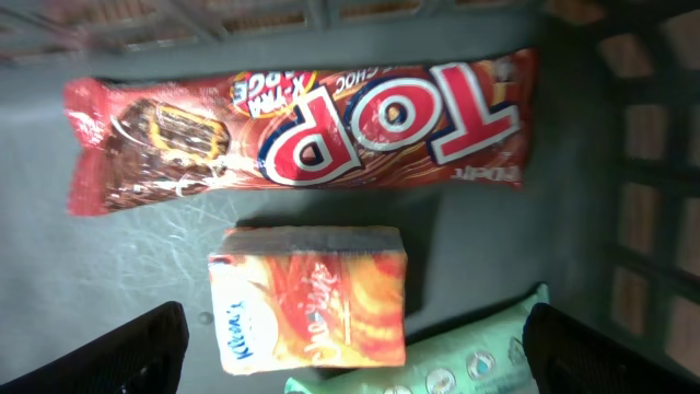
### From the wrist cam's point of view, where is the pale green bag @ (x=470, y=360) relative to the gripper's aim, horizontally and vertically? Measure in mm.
52 mm right, 57 mm down

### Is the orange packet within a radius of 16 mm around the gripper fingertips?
nope

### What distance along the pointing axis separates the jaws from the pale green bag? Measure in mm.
35 mm

